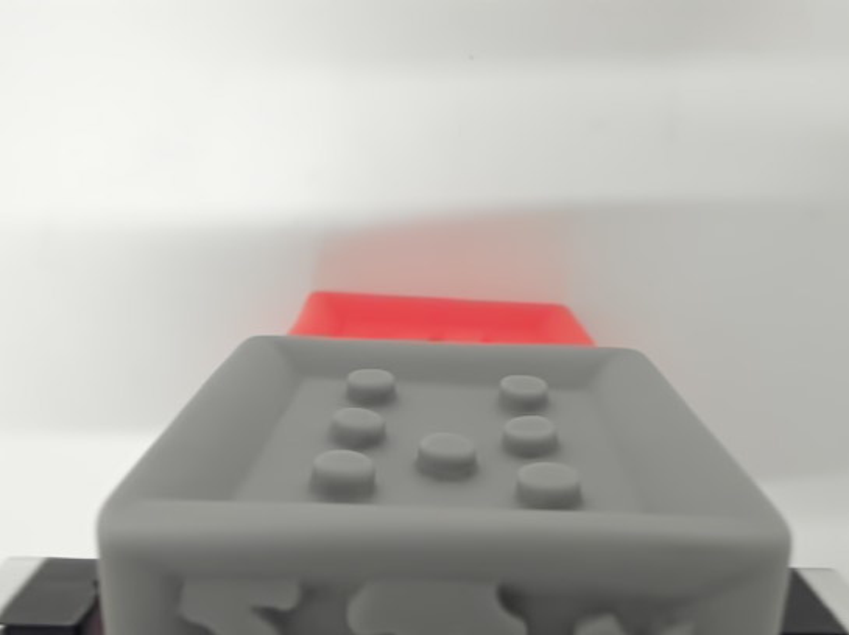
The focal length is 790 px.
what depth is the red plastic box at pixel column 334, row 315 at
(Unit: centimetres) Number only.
15.2
